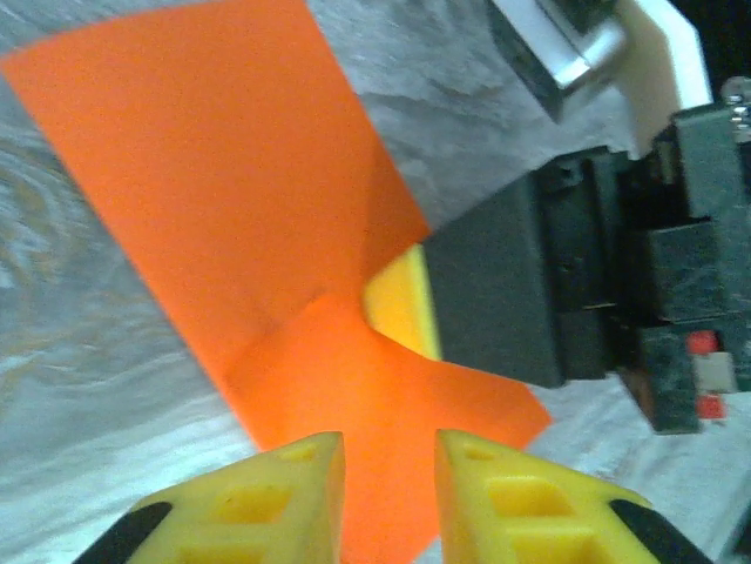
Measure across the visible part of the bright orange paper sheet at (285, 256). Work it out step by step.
Actual size ≈ 9.6 cm
Edges: (178, 329), (400, 179)
Size in pixels = √((400 - 178)² + (329 - 179)²) = 268 px
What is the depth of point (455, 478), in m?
0.07
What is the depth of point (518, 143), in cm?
21.0
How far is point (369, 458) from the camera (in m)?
0.17
